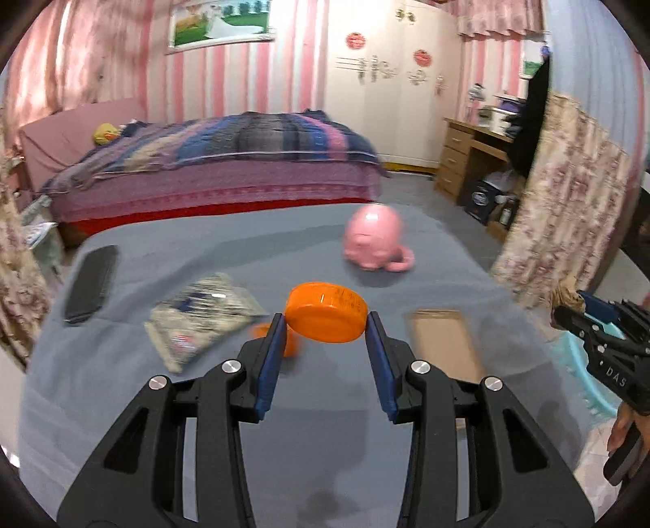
> Would the pink pig mug need a longer hook than the round orange lid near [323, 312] to pull it in to the camera?
yes
> In a depth map where nearer surfaces are rendered brighter, which of the round orange lid or the pink pig mug would appear brighter?
the round orange lid
> Standing equally far from each, which of the pink pig mug or the round orange lid would call for the shorter focal length to fill the shot?
the pink pig mug
> Which should you avoid if you want the smaller object, the pink pig mug or the round orange lid?
the pink pig mug
